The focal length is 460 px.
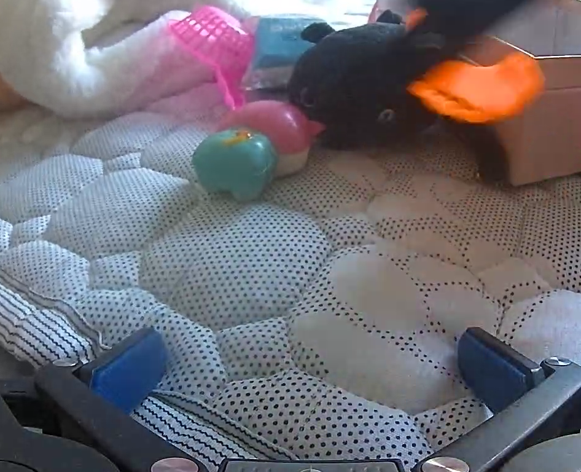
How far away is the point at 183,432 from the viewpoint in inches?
4.87

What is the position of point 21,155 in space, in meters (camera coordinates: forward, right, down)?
(0.286, -0.194, -0.056)

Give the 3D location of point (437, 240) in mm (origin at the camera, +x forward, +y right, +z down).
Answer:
(188, 62, 2)

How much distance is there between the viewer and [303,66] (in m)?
0.24

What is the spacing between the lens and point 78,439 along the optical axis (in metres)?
0.07

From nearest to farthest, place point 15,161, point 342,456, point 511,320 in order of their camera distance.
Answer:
1. point 342,456
2. point 511,320
3. point 15,161

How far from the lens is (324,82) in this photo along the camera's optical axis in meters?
0.23

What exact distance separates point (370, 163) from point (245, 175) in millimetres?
72

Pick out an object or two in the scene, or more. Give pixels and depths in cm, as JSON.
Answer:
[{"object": "mattress", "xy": [247, 262], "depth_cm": 18.2}]

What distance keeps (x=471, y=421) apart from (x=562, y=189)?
0.490 ft

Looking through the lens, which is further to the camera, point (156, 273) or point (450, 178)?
point (450, 178)

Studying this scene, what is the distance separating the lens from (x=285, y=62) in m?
0.30

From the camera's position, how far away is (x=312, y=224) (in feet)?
0.66

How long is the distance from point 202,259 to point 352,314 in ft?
0.22

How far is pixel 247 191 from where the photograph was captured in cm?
20.6

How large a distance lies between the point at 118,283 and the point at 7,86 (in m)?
0.26

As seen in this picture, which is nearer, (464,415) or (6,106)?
(464,415)

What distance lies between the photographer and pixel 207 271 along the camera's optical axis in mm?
179
